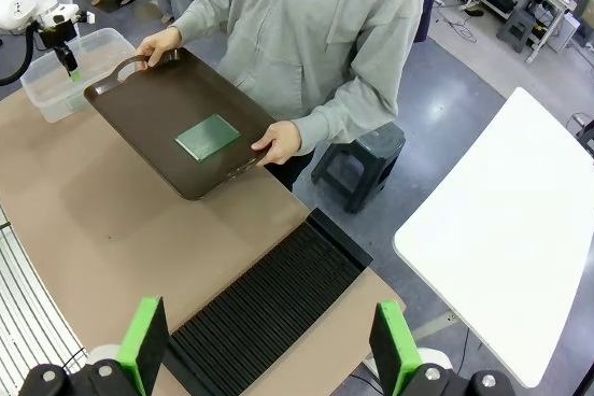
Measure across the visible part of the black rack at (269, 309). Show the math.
Real span ~ 17.6 cm
Edge pixels: (237, 279), (295, 342)
Span in the image = sqrt((295 - 237)**2 + (342 - 279)**2) = 86 px
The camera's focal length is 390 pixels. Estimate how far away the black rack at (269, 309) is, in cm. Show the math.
Distance from the camera = focal length * real span / span in the image = 390 * 17.6 / 86 = 79.8 cm
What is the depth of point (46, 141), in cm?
93.0
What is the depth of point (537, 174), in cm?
113.7
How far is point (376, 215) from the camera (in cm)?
201.7
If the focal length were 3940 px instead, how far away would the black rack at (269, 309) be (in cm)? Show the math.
Distance from the camera = focal length * real span / span in the image = 3940 * 17.6 / 86 = 806.3 cm
